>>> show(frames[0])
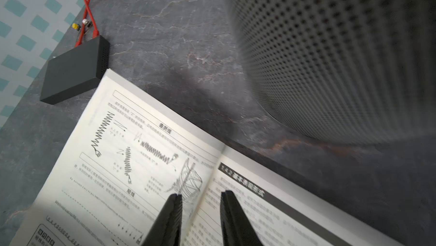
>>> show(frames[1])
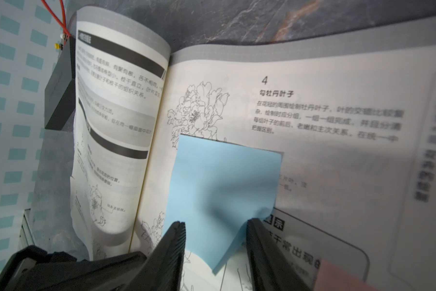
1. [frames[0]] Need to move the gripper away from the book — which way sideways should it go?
Right
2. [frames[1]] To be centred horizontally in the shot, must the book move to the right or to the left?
Left
